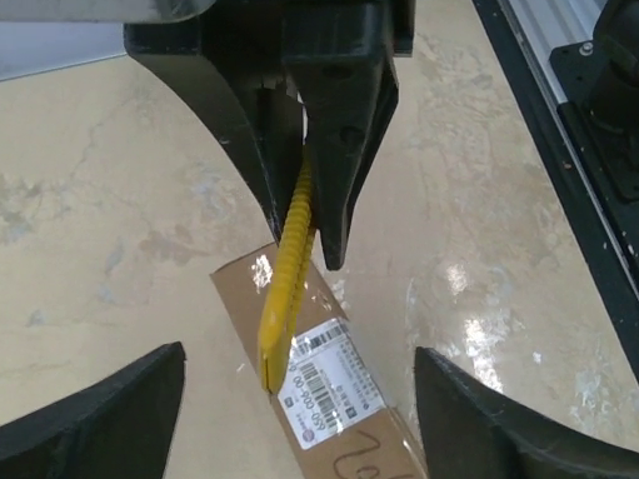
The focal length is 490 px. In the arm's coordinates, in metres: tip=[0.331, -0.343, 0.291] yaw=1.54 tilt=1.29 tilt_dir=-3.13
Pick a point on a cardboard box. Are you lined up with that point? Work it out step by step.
Cardboard box: at (359, 455)
Going straight down, the gripper lands at: (301, 363)
Offset right in the image ≈ 0.004 m
Offset up in the image ≈ -0.010 m
Image right, in the arm's axes = (cos(yaw), sin(yaw)) = (cos(1.54), sin(1.54)) = (0.031, 1.000)
Image up, in the arm's axes = (-sin(yaw), cos(yaw)) = (-1.000, 0.031)
Move = offset right · image right + offset up · image up = 0.004 · (0.031, 1.000) + (-0.010) · (-1.000, 0.031) = (0.010, 0.004) m
New position = tip + move = (0.331, -0.343) + (0.010, 0.004) = (0.341, -0.339) m
Length of the move = √(0.010² + 0.004²) = 0.011 m
Lined up (within 0.02 m)? 0.011 < 0.02, so yes
